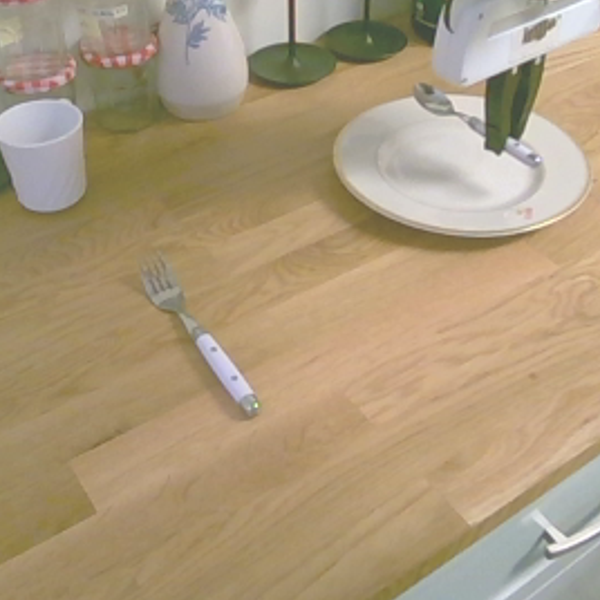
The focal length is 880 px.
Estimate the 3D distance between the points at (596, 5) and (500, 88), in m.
0.117
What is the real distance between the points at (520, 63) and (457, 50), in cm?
9.8
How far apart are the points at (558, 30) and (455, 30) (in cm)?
12.8
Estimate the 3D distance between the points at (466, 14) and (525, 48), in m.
0.090
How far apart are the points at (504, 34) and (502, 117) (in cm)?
10.0
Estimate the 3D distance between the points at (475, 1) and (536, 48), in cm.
10.3
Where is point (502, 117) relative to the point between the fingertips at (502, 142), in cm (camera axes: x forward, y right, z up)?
-3.5, -0.9, 2.0
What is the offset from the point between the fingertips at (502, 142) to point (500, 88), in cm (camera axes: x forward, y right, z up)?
-5.3, -1.6, 4.5
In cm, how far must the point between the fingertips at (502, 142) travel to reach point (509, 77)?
8.5
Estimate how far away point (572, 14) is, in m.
0.790
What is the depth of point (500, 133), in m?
0.835
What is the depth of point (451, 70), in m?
0.734
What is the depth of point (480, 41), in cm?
72.8
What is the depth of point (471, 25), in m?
0.711
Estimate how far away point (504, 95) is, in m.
0.802
